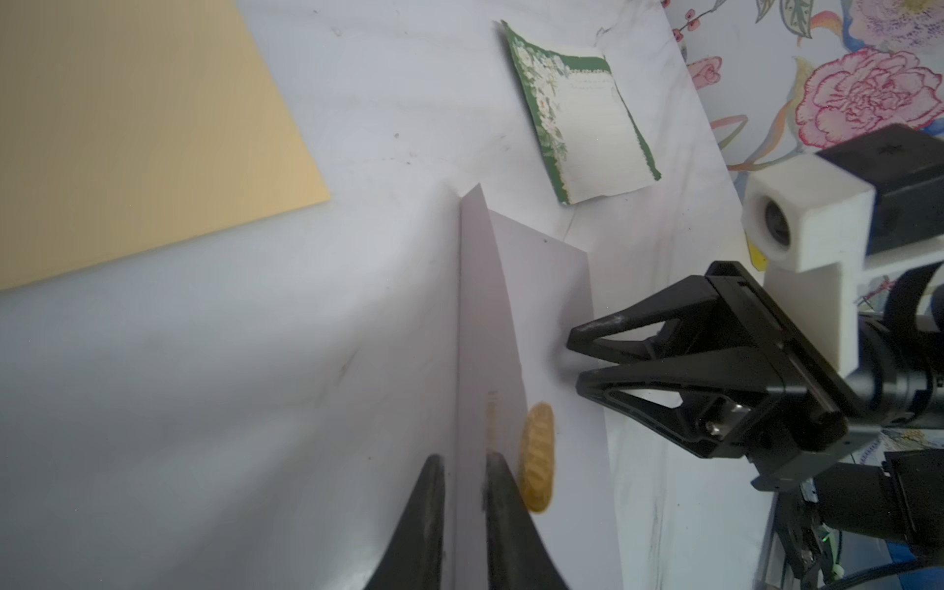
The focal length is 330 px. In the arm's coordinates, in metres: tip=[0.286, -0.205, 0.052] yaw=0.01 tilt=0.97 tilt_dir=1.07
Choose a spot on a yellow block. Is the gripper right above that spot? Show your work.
Yellow block: at (152, 146)
Going straight down, the gripper lands at: (404, 458)
Gap right in the image ≈ -0.094 m
Gap up in the image ≈ 0.090 m
Image right, in the arm's axes = (cos(yaw), sin(yaw)) = (cos(0.01), sin(0.01)) = (1.000, 0.010)
Image up, in the arm's axes = (-sin(yaw), cos(yaw)) = (-0.010, 1.000)
Move = gap right × image right + gap up × image up = -0.094 × (1.000, 0.010) + 0.090 × (-0.010, 1.000) = (-0.095, 0.089) m
New position = tip + move = (0.286, -0.205) + (-0.095, 0.089) = (0.191, -0.116) m
Length of the move = √((-0.095)² + 0.089²) = 0.130 m
Lined up (within 0.02 m)? 0.130 ≥ 0.02, so no
